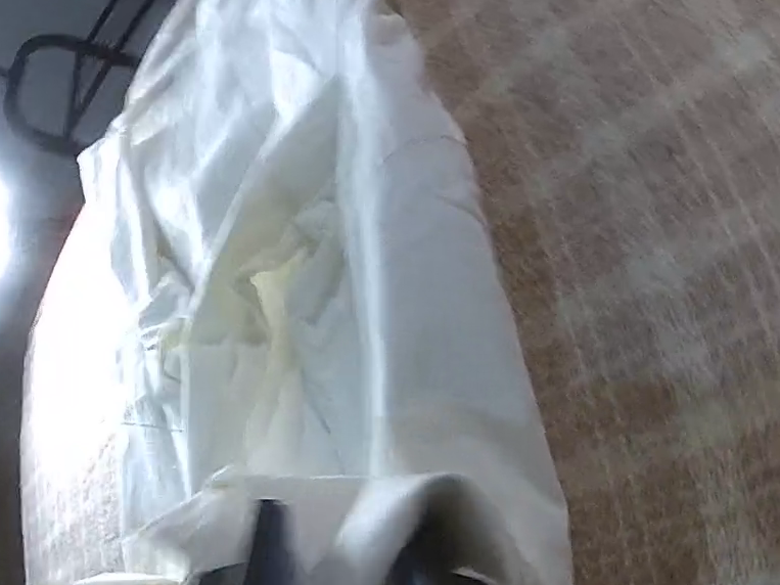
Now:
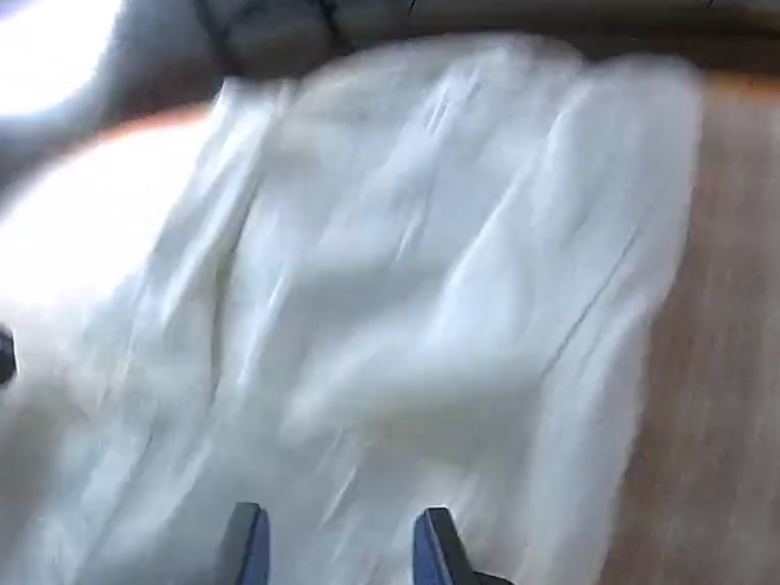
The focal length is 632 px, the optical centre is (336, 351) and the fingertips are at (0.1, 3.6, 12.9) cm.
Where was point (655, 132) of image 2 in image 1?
out of view
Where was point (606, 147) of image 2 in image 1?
out of view
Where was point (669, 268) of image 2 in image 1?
out of view
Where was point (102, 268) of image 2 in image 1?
[104, 322]
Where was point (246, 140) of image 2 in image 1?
[115, 162]
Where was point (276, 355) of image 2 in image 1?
[210, 236]
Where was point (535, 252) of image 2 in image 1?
[297, 35]
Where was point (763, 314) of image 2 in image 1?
out of view
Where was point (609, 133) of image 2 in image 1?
out of view
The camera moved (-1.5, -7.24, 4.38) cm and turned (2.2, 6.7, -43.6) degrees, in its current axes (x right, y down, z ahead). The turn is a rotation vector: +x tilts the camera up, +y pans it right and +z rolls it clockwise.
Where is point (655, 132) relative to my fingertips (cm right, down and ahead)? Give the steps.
In image 1: out of view, so can't triangulate
Depth ≈ 22.9 cm
Right of the camera ≈ 13.4 cm
Down from the camera ≈ -9.2 cm
From the fingertips = (right, down, depth) - fingertips = (13.4, -9.2, 22.9) - (0.1, 3.6, 12.9) = (13.3, -12.8, 10.0) cm
Between the fingers? no
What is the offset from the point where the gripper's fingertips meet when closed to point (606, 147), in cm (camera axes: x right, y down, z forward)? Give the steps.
In image 1: out of view, so can't triangulate
Depth ≈ 22.8 cm
Right of the camera ≈ 10.9 cm
Down from the camera ≈ -8.2 cm
From the fingertips = (right, down, depth) - fingertips = (10.9, -8.2, 22.8) - (0.1, 3.6, 12.9) = (10.8, -11.8, 9.9) cm
Between the fingers? no
